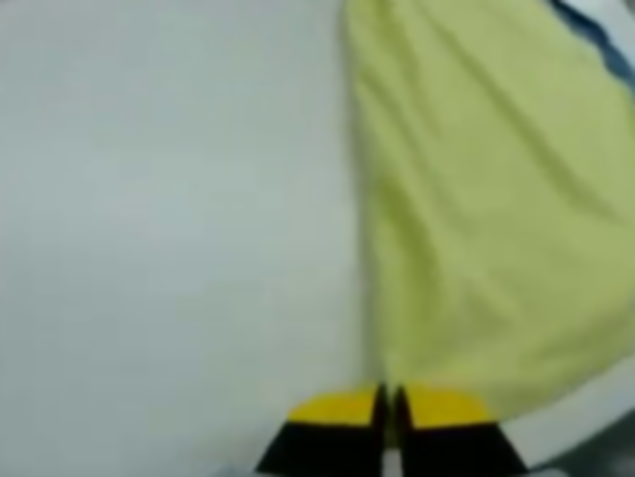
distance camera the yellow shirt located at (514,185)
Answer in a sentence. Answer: The distance from the camera to the yellow shirt located at (514,185) is 175 mm.
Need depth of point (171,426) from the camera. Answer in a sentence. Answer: Measured from the camera, point (171,426) is 106 mm away.
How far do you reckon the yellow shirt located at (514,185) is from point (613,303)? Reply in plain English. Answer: Straight-line distance, the yellow shirt located at (514,185) to point (613,303): 95 mm.
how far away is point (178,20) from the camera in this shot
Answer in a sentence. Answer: In this image, the depth of point (178,20) is roughly 155 mm.
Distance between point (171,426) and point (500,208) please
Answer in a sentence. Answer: Taking depth into account, point (171,426) and point (500,208) are 168 mm apart.
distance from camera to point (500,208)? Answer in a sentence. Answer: The camera depth at point (500,208) is 165 mm.
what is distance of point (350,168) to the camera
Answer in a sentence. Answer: Point (350,168) lies at roughly 156 mm from the camera.
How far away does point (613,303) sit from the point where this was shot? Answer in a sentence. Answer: The z-distance from the camera to point (613,303) is 164 mm.
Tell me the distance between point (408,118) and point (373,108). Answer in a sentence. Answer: The distance from point (408,118) to point (373,108) is 17 mm.
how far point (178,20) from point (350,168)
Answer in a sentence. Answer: Point (178,20) and point (350,168) sit about 117 mm from each other.
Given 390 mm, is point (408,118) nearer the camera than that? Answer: yep
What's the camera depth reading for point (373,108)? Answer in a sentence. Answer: Point (373,108) lies at roughly 165 mm from the camera.
